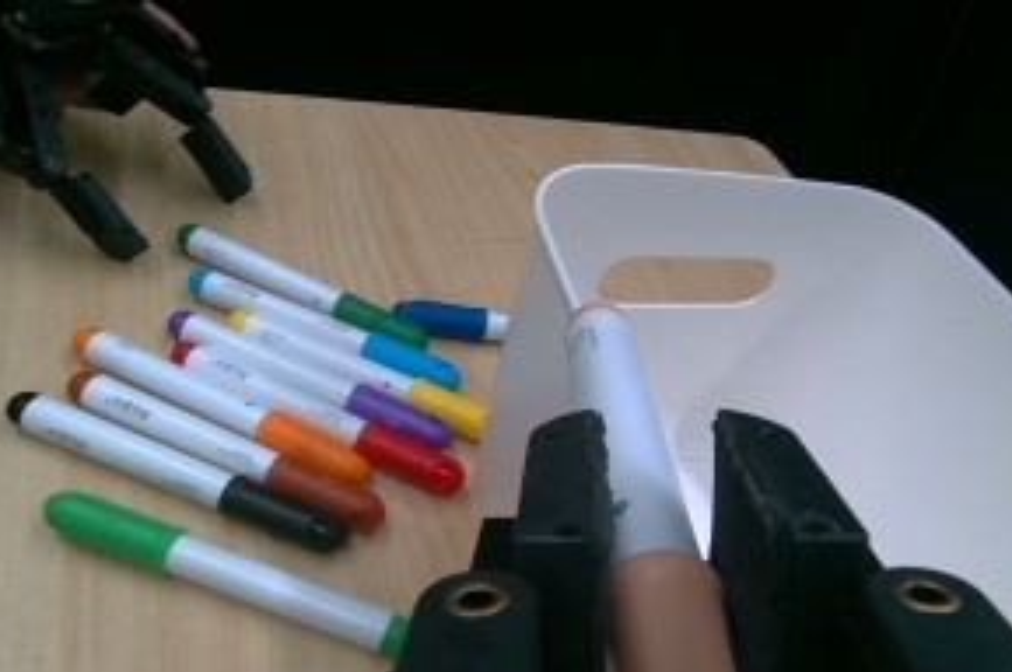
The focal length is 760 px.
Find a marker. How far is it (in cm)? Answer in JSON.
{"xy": [40, 414], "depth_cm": 28.2}
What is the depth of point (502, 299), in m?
0.427
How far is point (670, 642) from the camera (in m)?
0.084
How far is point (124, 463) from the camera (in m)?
0.284
